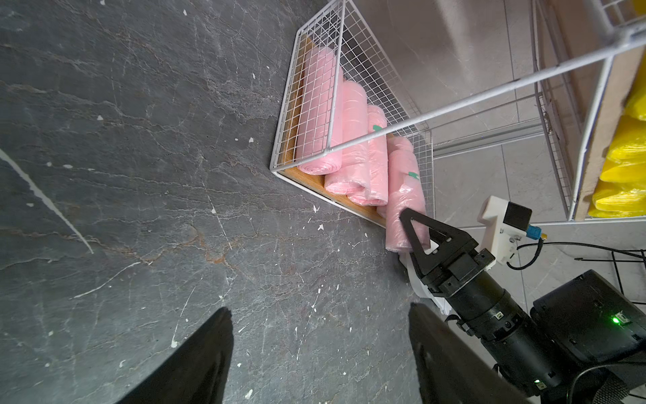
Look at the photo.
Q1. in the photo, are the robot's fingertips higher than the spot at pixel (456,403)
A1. yes

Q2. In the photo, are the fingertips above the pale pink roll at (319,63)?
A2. no

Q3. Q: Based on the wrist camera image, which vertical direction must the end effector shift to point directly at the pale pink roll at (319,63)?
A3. up

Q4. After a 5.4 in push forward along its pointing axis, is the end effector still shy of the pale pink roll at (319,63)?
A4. yes

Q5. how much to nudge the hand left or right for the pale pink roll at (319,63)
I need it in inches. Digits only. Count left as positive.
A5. 0.1

